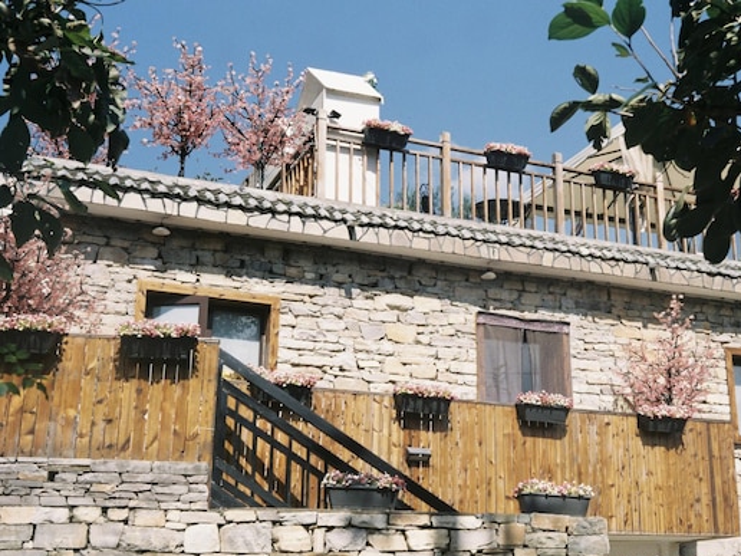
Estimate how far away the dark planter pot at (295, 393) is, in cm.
1053.1
